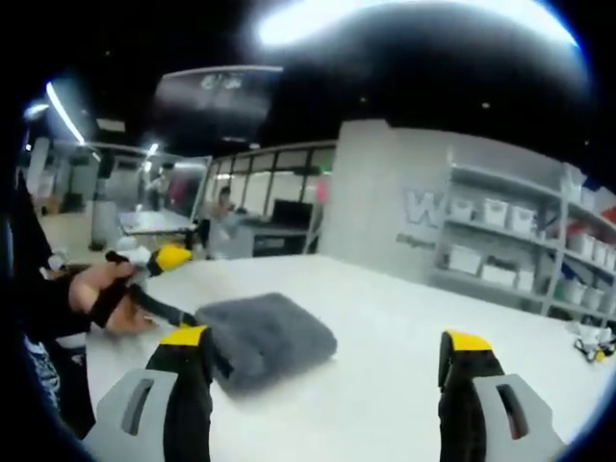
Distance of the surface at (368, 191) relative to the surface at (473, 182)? 1.76 metres or so.
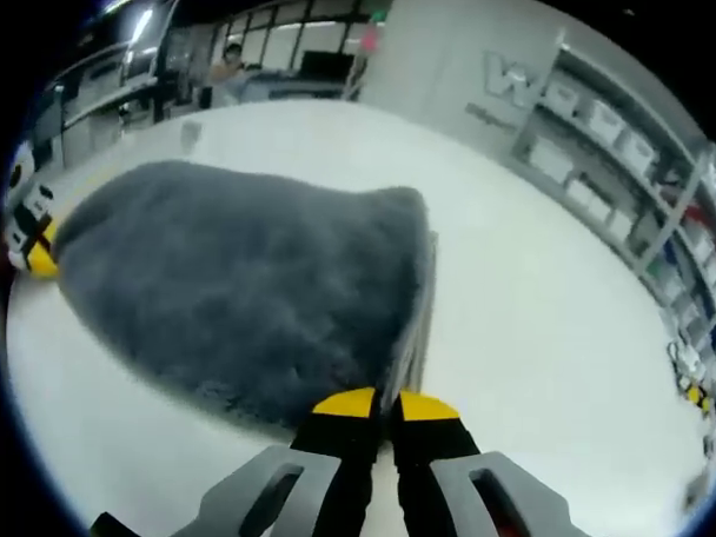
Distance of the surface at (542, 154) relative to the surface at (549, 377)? 2.46 metres or so.
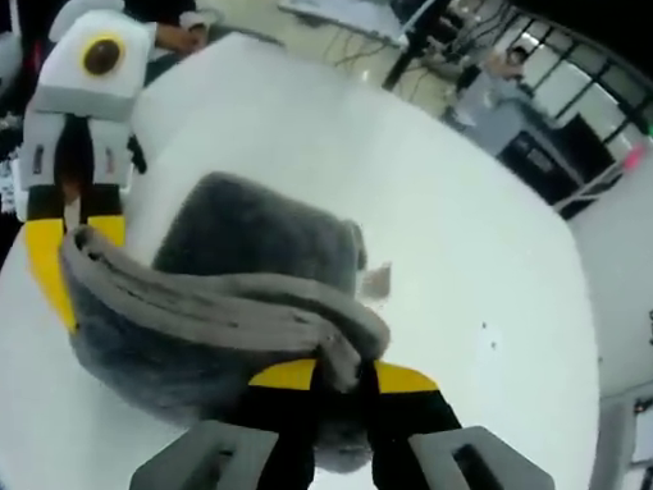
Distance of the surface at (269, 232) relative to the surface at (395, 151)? 0.29 metres or so.
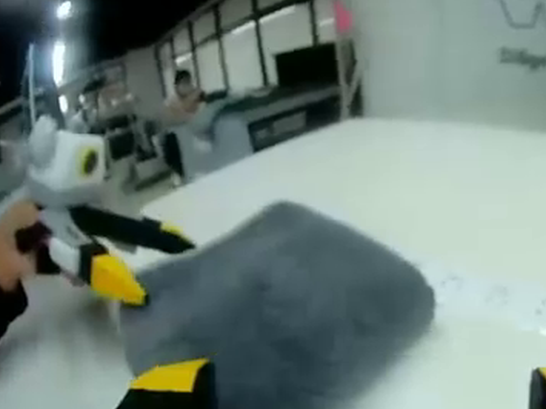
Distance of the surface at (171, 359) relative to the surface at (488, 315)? 0.23 metres or so.
